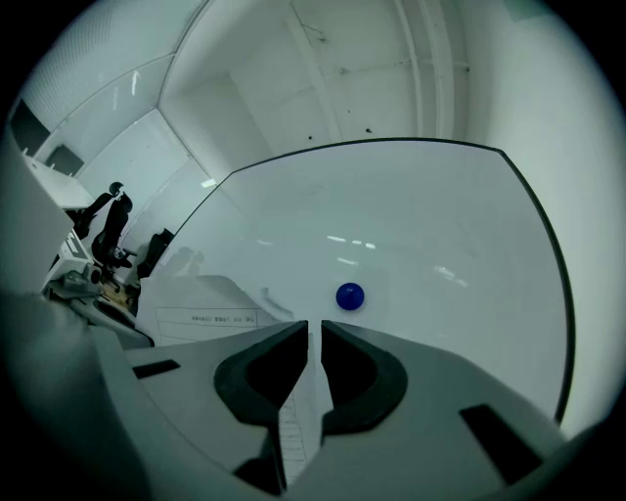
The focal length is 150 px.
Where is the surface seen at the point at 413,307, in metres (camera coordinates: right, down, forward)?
(0.065, 0.039, 0.083)

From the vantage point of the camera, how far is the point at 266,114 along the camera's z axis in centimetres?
218.1

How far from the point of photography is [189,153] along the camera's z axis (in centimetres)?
182.9

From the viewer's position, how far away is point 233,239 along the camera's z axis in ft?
0.73

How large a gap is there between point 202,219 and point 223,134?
10.286ft

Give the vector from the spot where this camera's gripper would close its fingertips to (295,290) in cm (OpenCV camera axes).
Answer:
(-0.9, -1.7, 2.0)

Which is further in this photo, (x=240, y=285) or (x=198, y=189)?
(x=198, y=189)

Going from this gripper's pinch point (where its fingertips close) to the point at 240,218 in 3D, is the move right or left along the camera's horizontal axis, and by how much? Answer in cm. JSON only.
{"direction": "left", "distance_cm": 13.0}

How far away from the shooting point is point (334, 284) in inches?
4.62

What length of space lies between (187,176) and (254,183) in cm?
293.5

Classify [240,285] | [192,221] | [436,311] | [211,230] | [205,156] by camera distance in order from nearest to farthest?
1. [436,311]
2. [240,285]
3. [211,230]
4. [192,221]
5. [205,156]

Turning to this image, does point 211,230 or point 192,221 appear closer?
point 211,230

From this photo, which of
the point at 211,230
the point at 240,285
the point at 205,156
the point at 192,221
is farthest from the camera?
the point at 205,156

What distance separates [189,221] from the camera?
43.0 cm

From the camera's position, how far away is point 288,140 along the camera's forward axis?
2510mm

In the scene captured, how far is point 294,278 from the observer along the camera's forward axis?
13.5 cm

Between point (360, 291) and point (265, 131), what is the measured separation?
11.907ft

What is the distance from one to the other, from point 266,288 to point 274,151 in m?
3.65

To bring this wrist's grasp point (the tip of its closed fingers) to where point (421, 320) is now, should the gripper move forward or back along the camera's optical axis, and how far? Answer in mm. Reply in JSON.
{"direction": "back", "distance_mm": 29}

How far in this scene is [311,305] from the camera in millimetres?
113

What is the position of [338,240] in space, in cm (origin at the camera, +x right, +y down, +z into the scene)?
(2.4, -0.9, 14.3)

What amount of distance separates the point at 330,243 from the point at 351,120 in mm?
2532

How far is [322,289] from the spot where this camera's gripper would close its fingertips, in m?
0.03

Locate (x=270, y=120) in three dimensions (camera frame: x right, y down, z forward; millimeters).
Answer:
(-847, -2484, 2266)

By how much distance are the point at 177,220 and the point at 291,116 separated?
2.74 meters

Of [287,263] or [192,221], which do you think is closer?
[287,263]

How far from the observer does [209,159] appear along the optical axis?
2215mm
